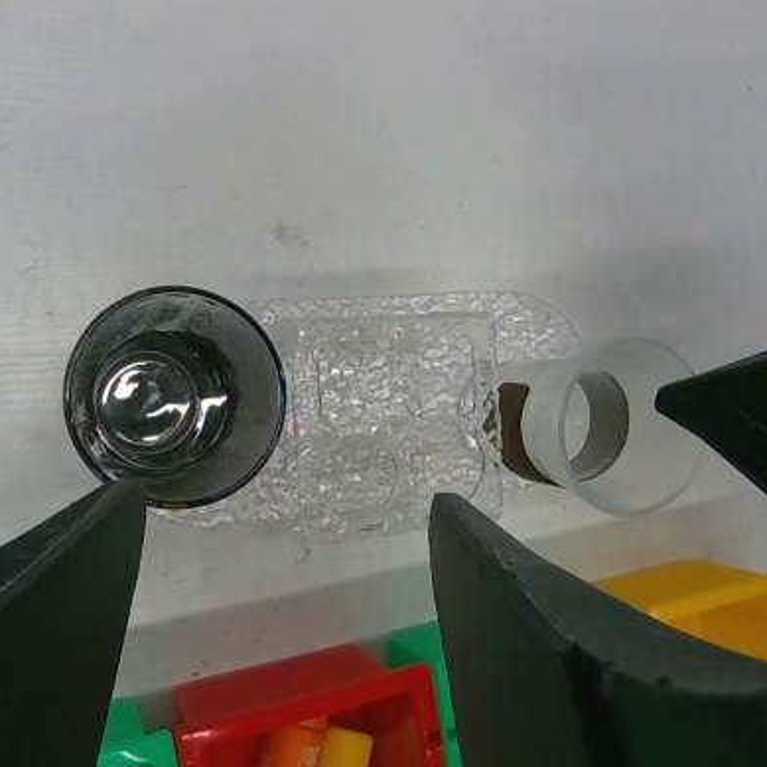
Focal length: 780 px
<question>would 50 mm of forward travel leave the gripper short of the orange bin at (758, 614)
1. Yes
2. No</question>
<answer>1</answer>
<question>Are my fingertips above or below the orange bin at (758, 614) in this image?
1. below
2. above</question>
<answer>2</answer>
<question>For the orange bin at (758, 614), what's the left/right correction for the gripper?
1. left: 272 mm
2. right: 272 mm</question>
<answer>2</answer>
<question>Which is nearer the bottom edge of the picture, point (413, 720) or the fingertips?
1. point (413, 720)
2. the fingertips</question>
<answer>1</answer>
